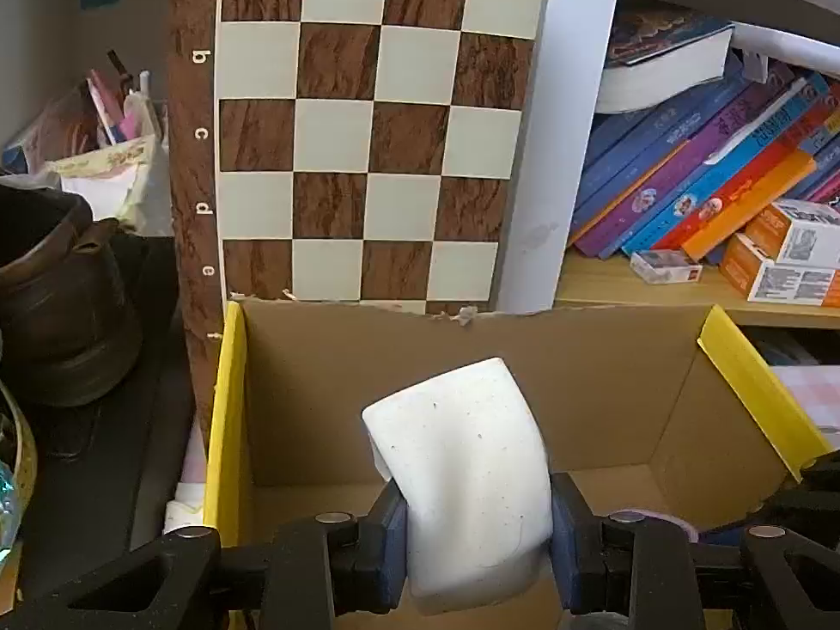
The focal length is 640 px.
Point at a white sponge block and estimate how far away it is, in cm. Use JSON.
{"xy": [458, 440], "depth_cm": 14.4}
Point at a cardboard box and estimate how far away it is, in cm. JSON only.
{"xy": [763, 281], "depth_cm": 49.3}
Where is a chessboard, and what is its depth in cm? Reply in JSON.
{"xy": [353, 56], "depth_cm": 22.3}
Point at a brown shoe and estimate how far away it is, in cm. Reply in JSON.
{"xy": [33, 250], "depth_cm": 22.3}
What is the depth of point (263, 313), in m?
0.255
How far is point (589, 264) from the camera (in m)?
0.506
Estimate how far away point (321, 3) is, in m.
0.208
